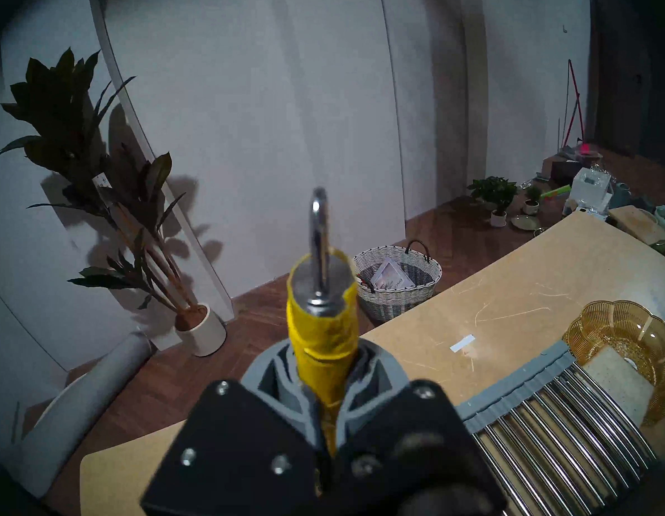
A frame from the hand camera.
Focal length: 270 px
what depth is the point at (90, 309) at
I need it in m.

1.390

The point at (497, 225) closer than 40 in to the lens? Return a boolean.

false

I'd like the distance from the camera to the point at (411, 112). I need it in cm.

173.3

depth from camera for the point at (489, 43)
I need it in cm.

149.3

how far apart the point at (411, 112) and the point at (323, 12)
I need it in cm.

87.0

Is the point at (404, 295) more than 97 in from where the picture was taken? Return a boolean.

false

